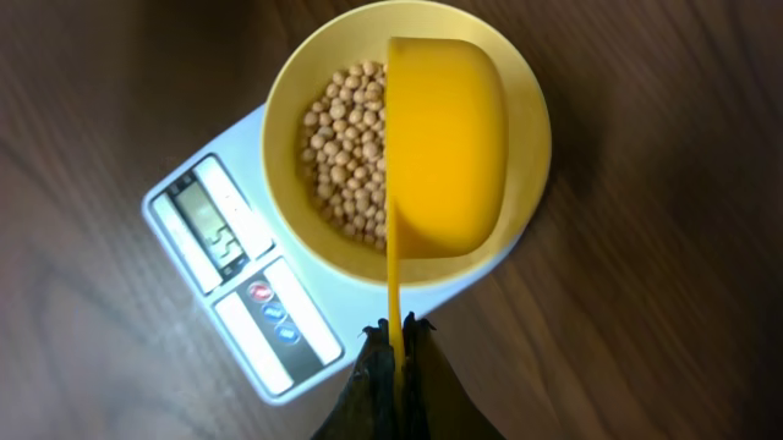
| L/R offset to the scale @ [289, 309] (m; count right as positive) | -0.06 |
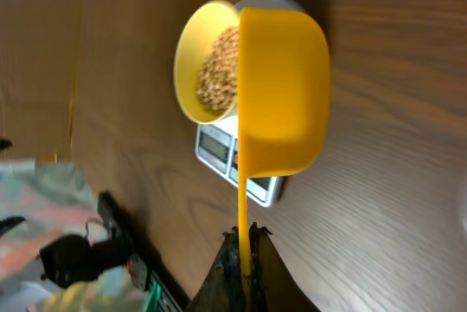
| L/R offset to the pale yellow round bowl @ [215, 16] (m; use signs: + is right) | -0.03 |
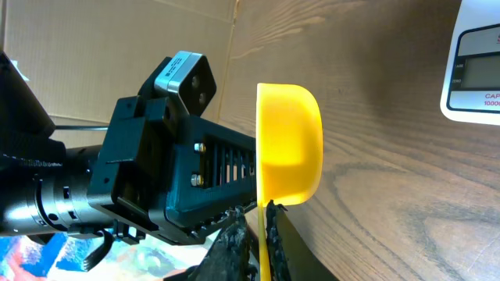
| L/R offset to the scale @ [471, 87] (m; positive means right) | +0.15 |
